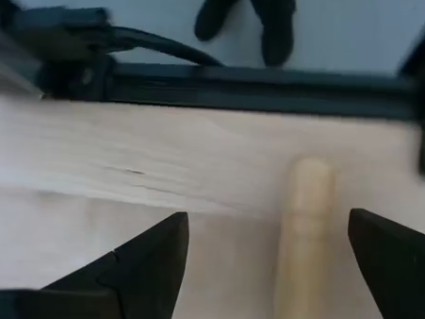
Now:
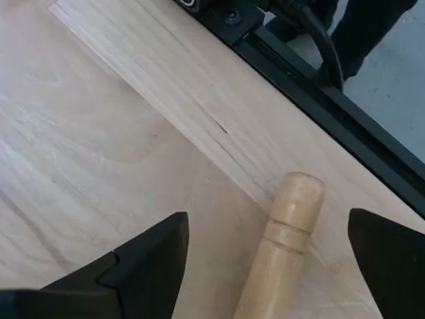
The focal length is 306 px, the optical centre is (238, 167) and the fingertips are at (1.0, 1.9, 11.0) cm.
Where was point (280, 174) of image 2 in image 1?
[208, 174]
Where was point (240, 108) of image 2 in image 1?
[141, 143]
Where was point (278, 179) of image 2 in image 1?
[209, 180]
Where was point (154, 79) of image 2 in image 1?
[63, 172]
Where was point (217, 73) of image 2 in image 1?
[106, 129]
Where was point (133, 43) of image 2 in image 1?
[33, 156]
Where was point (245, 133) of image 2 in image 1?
[157, 161]
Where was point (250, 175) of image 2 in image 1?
[184, 193]
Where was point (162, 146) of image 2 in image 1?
[101, 221]
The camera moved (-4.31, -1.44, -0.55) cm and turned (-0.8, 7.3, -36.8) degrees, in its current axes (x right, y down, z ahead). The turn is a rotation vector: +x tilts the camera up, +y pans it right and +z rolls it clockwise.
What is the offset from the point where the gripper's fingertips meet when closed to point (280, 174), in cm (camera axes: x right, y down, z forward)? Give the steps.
Same point in image 1: (208, 174)
Lens distortion: small
With the camera's turn undone = (208, 174) rotated by (0.8, -7.3, 36.8) degrees = (174, 138)
Shift in x = 174 - 280 = -106 px
Pixels from centre = 174 - 238 = -64 px
Depth = (focal length × move right - pixels from centre × move ahead) / shift = (306 × (-4.31) - (-64) × (-0.55)) / (-106) = (-1318.86 - 35.2) / (-106) = -1354.06 / (-106) = 12.8 cm
Right of the camera = (x - centre x) × depth / focal length = (280 - 238) × 12.8 / 306 = 1.8 cm
Down from the camera = (y - centre y) × depth / focal length = (174 - 167) × 12.8 / 306 = 0.3 cm
From the fingertips = (right, down, depth) - fingertips = (1.8, 0.3, 12.8) - (1.0, 1.9, 11.0) = (0.8, -1.6, 1.8) cm
Between the fingers? no
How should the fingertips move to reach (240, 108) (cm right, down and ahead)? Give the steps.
Same point in image 1: (141, 143)
Lens distortion: small
With the camera's turn undone = (141, 143) rotated by (0.8, -7.3, 36.8) degrees = (136, 70)
Shift in x = 136 - 240 = -104 px
Pixels from centre = 136 - 238 = -102 px
Depth = (focal length × move right - pixels from centre × move ahead) / shift = (306 × (-4.31) - (-102) × (-0.55)) / (-104) = (-1318.86 - 56.1) / (-104) = -1374.96 / (-104) = 13.2 cm
Right of the camera = (x - centre x) × depth / focal length = (240 - 238) × 13.2 / 306 = 0.1 cm
Down from the camera = (y - centre y) × depth / focal length = (108 - 167) × 13.2 / 306 = -2.5 cm
From the fingertips = (right, down, depth) - fingertips = (0.1, -2.5, 13.2) - (1.0, 1.9, 11.0) = (-0.9, -4.4, 2.2) cm
Between the fingers? no
